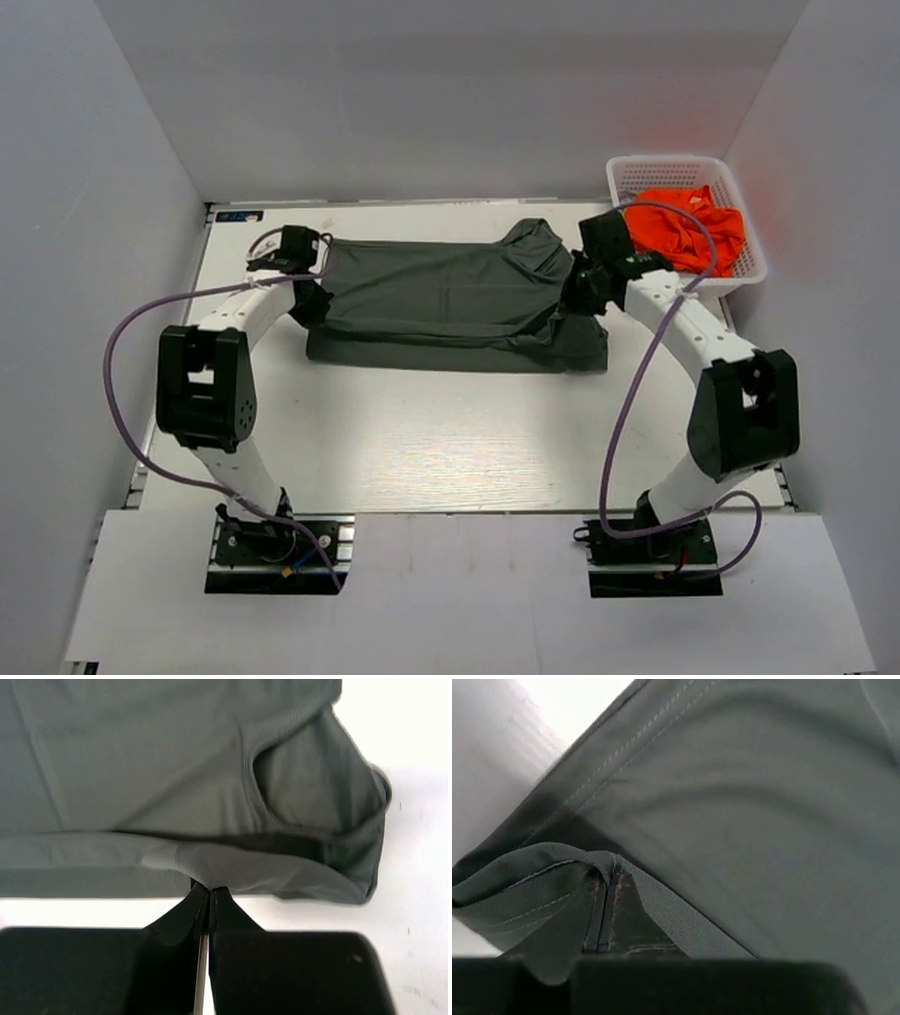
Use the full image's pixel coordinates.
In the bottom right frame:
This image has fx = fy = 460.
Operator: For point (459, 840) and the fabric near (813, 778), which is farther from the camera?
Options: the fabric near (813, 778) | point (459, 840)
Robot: the fabric near (813, 778)
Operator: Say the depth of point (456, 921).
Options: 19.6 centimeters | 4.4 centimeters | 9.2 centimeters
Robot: 19.6 centimeters
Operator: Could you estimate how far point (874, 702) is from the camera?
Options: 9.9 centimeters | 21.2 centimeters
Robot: 21.2 centimeters
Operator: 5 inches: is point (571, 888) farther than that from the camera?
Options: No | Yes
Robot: Yes
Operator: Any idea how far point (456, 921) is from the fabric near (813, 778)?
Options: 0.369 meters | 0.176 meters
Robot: 0.176 meters
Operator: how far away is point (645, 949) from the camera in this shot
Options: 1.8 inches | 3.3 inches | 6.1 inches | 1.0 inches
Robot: 3.3 inches
